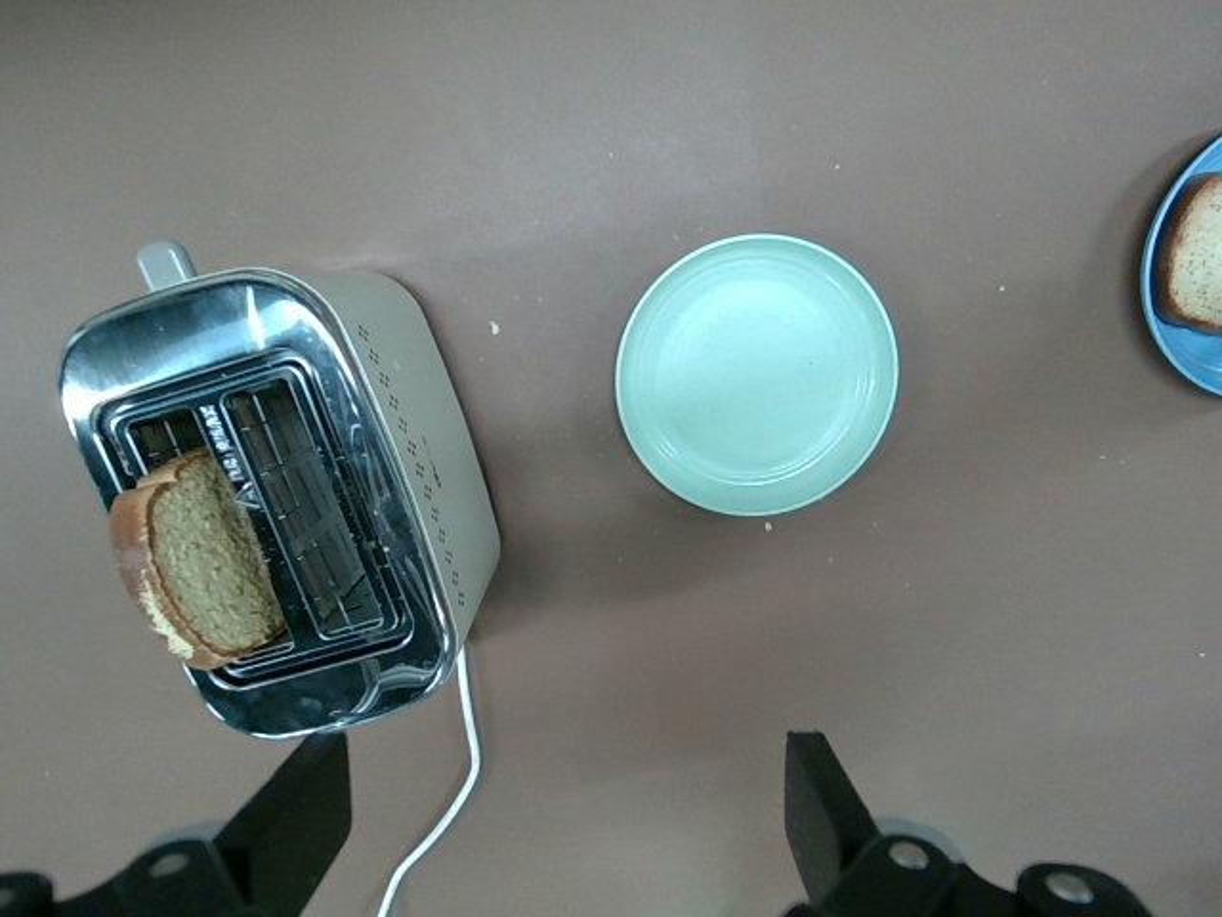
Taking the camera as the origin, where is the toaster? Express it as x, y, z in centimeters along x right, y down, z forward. (-15.0, -4.2, 36.2)
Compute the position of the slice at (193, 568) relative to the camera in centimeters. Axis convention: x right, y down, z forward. (-20.9, 5.0, 36.2)
